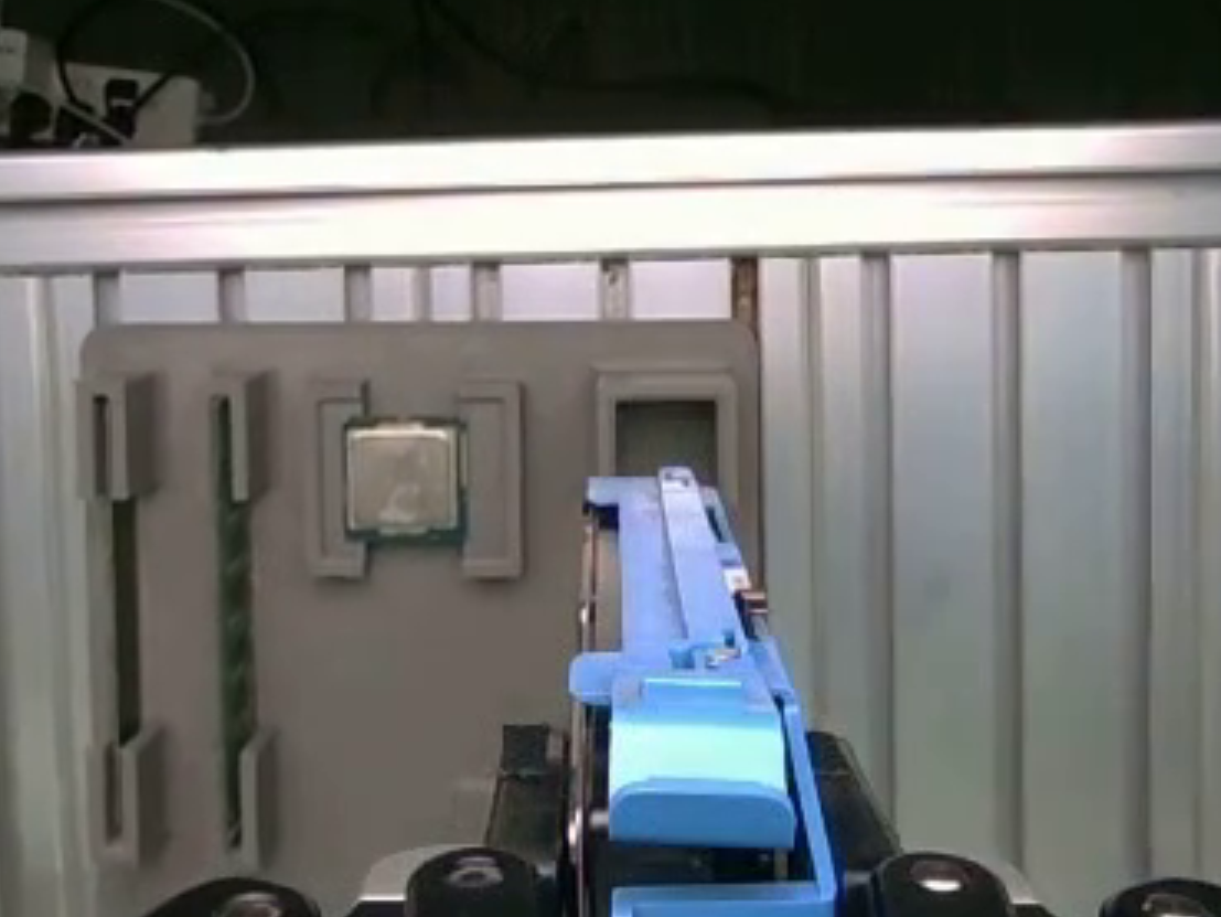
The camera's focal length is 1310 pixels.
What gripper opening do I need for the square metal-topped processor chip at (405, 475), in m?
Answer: 0.033 metres
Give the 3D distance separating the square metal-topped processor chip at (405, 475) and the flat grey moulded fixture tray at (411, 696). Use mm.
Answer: 72 millimetres
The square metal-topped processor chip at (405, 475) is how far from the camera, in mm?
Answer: 388 millimetres
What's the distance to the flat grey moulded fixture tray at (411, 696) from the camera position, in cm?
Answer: 40.2 centimetres
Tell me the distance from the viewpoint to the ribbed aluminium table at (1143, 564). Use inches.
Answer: 15.9 inches
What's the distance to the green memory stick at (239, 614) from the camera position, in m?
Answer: 0.396 metres
